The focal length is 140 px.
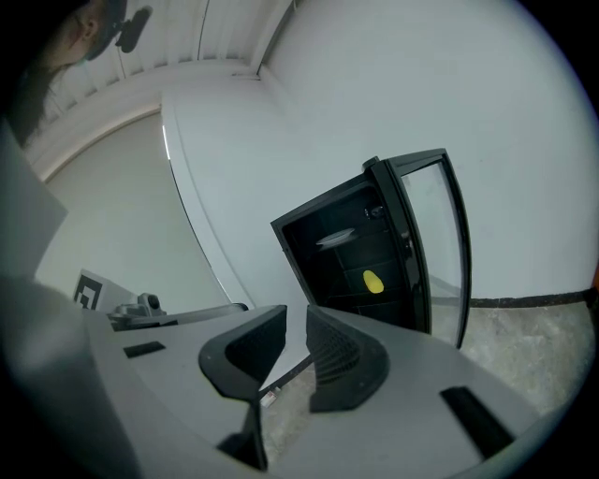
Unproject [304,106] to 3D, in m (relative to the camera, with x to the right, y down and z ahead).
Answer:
(0.037, -1.054, 0.898)

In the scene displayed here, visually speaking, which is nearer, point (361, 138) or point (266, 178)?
point (361, 138)

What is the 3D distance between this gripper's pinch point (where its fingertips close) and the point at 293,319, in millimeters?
939

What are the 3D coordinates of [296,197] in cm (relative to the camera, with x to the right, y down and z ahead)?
(-2.8, -29.0, 102.3)

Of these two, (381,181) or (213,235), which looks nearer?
(381,181)

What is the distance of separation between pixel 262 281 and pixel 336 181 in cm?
87.6

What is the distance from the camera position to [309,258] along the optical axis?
555 mm

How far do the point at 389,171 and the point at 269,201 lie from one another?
799 mm

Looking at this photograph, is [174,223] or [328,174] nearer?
[174,223]

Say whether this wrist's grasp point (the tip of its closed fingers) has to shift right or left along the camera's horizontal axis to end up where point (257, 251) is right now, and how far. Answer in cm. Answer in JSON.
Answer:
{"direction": "left", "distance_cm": 25.4}

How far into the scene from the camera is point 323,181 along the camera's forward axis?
3.655 ft

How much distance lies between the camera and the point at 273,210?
0.933 m

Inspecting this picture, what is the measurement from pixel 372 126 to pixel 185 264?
143.9cm

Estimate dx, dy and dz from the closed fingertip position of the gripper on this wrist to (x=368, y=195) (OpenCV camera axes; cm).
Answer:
(20.2, -17.0, 26.7)

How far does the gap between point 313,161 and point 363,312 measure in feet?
3.837

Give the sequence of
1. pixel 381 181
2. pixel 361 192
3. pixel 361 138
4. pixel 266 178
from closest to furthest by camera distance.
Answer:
pixel 381 181 < pixel 361 192 < pixel 361 138 < pixel 266 178

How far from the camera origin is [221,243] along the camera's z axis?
757mm

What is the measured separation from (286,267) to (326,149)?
2.958 ft

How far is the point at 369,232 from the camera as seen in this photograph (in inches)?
19.57

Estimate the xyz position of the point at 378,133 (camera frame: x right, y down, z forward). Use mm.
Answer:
(458, -606, 654)

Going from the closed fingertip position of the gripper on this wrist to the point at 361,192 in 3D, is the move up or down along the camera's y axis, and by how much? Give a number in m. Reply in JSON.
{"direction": "up", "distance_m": 0.171}

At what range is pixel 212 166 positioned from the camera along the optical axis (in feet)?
2.548

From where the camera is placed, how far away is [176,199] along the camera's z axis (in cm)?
77.1

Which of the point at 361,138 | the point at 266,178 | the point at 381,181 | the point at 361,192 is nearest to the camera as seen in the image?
the point at 381,181

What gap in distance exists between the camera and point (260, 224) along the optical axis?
0.881 meters

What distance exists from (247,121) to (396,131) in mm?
1074

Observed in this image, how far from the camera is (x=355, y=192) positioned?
0.337 m
